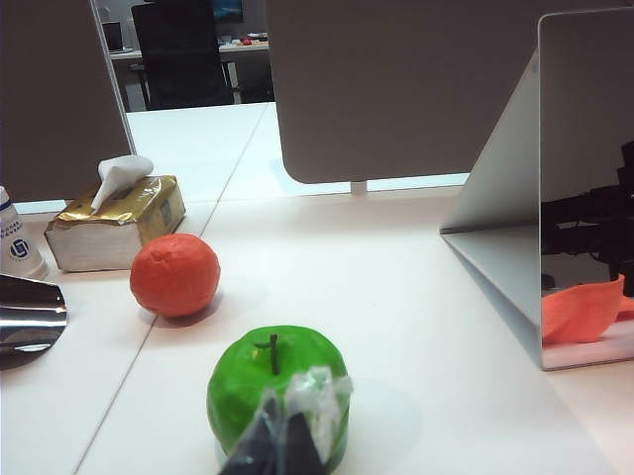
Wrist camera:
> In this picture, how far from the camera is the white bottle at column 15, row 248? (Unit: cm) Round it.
46 cm
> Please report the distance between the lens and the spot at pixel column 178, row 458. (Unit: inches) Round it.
11 in
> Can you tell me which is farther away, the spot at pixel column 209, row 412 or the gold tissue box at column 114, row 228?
the gold tissue box at column 114, row 228
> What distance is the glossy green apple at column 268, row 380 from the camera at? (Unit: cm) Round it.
24 cm
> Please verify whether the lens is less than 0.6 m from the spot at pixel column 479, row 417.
yes
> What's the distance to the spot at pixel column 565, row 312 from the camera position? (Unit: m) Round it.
0.30 m
